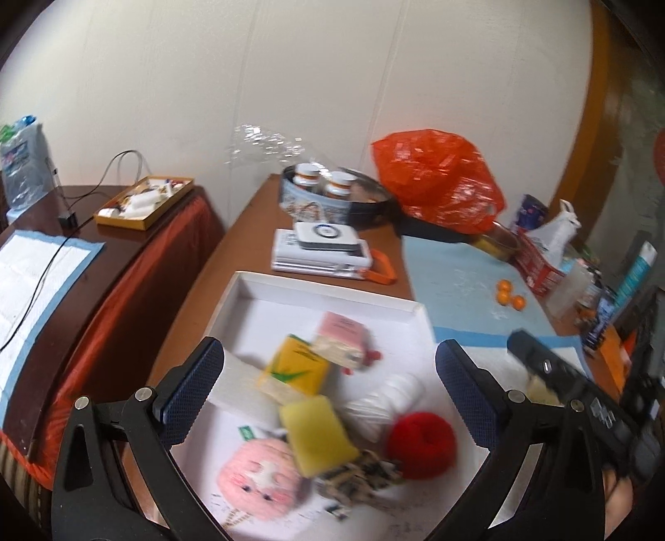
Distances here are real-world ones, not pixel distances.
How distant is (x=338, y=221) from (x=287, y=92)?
0.41 meters

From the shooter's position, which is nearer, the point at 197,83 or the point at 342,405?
the point at 342,405

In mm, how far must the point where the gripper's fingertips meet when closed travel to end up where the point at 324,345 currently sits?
119

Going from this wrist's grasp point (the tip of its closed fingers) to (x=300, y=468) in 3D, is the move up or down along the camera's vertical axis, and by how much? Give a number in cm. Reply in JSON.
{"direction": "down", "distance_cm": 10.1}

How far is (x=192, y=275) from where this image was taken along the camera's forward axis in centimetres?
67.2

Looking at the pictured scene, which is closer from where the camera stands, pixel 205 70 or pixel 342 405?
pixel 342 405

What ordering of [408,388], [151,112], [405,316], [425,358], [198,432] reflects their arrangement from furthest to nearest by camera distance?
[151,112]
[405,316]
[425,358]
[408,388]
[198,432]

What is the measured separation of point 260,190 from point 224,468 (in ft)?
1.92

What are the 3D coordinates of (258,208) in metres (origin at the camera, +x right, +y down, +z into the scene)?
(-0.153, -0.137, 0.525)

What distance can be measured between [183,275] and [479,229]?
75.4 centimetres

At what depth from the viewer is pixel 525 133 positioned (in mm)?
570

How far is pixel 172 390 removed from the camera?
0.07m

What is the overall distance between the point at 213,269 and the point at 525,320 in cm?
60.2

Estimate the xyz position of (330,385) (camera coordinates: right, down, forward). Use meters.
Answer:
(0.001, 0.121, 0.257)

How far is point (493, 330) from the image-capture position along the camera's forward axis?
381mm

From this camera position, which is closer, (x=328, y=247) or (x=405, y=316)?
(x=405, y=316)

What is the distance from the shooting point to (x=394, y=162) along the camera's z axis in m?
0.53

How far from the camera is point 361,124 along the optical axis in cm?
62.5

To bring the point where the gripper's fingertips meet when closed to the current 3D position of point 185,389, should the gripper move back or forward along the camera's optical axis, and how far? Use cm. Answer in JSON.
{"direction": "back", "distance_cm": 6.0}

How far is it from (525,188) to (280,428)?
1003mm

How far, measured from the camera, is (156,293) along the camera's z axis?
48.1 cm

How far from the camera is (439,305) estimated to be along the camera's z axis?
0.40 meters

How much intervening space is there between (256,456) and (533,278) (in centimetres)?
70.9

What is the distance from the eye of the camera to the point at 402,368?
0.29 m

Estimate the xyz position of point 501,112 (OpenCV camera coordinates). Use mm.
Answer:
(537, -499, 548)

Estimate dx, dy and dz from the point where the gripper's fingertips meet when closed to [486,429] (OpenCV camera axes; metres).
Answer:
(0.050, 0.015, -0.072)

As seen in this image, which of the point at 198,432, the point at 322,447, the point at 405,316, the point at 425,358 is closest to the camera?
the point at 322,447
